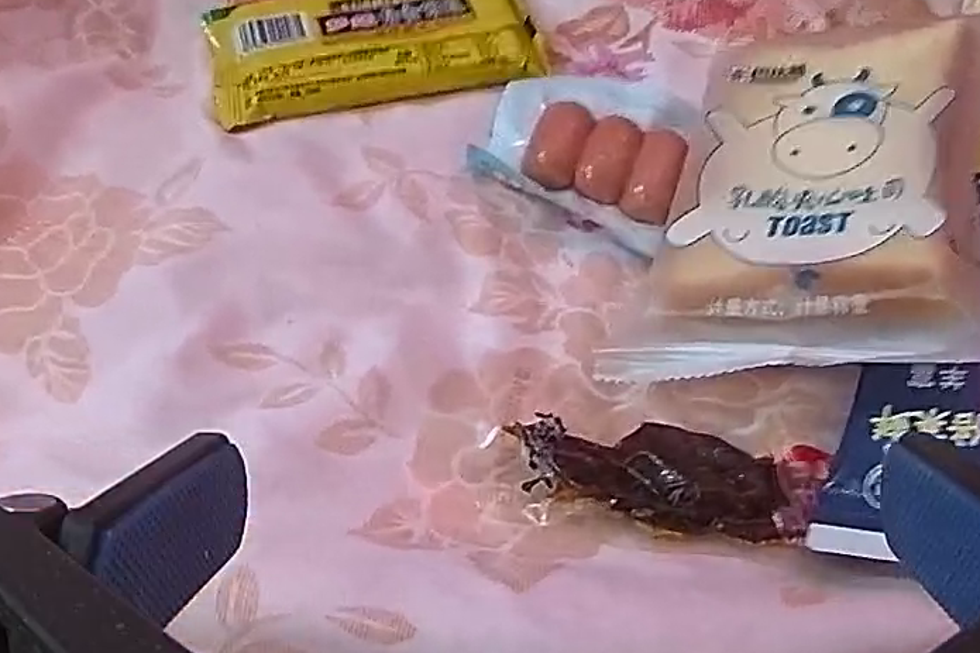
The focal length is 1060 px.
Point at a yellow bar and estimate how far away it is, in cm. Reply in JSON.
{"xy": [374, 47], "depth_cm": 34.0}
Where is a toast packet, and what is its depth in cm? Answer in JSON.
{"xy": [822, 209], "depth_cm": 26.8}
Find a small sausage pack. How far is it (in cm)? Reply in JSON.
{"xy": [597, 162], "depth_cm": 31.3}
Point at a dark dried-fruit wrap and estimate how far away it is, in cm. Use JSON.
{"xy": [667, 477], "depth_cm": 24.0}
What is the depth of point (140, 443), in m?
0.234
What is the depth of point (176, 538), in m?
0.113
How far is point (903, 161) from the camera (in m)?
0.268
